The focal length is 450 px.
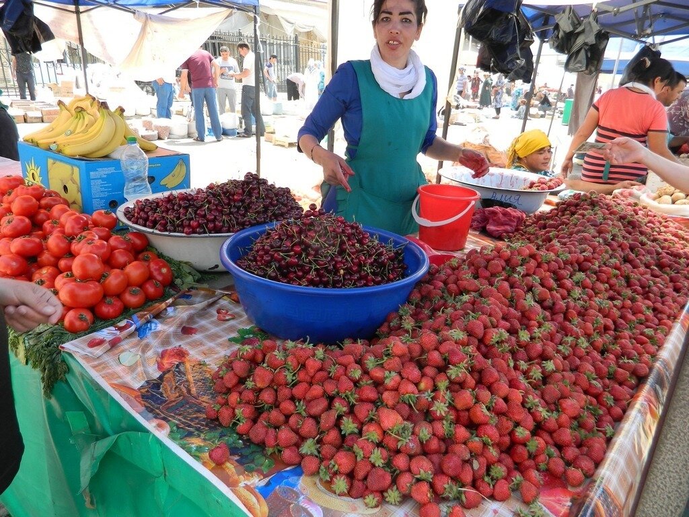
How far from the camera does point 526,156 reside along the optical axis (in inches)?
177

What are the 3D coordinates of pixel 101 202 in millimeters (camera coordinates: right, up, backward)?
(-1244, 287, -2299)

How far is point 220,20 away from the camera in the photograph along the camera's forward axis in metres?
7.66

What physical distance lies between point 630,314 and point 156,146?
2.69 meters

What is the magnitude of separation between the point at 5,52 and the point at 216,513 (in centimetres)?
2282

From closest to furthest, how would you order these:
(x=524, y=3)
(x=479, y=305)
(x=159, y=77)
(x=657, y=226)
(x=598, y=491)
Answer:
(x=598, y=491) → (x=479, y=305) → (x=657, y=226) → (x=524, y=3) → (x=159, y=77)

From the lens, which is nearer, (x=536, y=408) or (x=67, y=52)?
(x=536, y=408)

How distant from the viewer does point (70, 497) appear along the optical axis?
5.67 feet

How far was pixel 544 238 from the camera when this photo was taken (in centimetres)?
227

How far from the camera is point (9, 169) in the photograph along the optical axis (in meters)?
3.58

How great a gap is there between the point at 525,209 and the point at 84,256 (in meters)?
2.58

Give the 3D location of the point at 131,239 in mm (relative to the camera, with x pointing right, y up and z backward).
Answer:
(-905, 81, -1910)

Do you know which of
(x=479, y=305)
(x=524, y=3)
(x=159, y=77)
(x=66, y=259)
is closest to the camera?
(x=479, y=305)

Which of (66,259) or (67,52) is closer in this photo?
(66,259)

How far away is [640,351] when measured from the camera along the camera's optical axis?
1504mm

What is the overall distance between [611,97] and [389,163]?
2.76 metres

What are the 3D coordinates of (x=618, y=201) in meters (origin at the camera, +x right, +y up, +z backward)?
(1.82, 0.38, -2.98)

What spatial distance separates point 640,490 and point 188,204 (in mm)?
1824

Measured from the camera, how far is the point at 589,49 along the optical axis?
25.1 feet

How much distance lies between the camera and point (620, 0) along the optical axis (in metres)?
7.09

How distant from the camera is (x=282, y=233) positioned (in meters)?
1.47

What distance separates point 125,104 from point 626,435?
50.5 ft

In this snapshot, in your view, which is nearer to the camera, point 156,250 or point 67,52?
point 156,250
